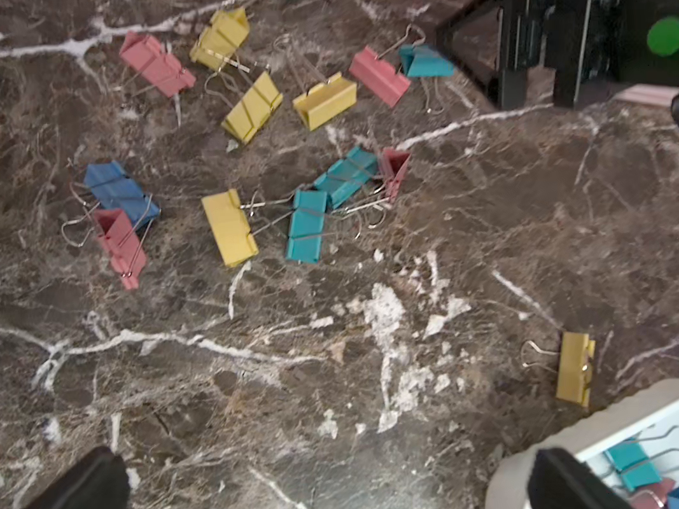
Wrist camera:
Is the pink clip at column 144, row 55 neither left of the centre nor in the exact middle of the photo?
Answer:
No.
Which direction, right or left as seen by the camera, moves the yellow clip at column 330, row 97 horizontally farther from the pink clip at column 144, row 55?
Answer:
Right.
